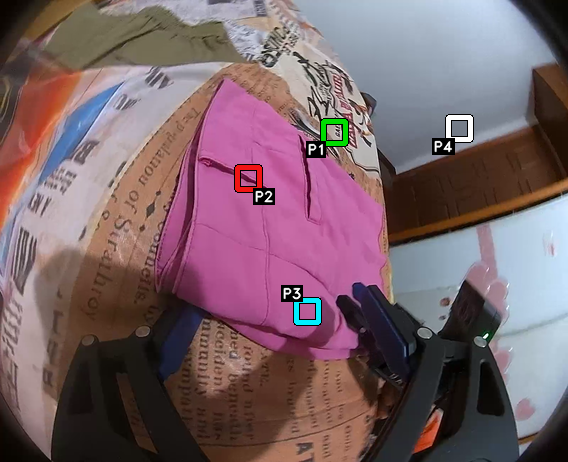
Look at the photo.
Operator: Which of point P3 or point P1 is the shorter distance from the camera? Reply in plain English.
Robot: Of point P3 and point P1, the shallower in depth is point P3.
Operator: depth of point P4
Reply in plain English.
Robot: Measured from the camera, point P4 is 140.5 cm away.
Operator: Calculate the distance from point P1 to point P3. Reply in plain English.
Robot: Measured point to point, point P1 and point P3 are 34.8 cm apart.
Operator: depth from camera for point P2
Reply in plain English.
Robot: Point P2 has a depth from the camera of 13.6 cm.
